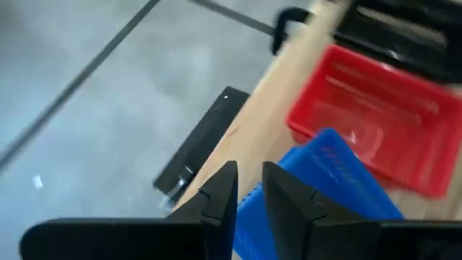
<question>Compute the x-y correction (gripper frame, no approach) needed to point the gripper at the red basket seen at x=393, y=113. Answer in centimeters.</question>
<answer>19.6 centimeters right / 2.3 centimeters down</answer>
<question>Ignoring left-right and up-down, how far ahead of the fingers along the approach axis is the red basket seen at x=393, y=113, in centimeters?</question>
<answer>19.2 centimeters</answer>
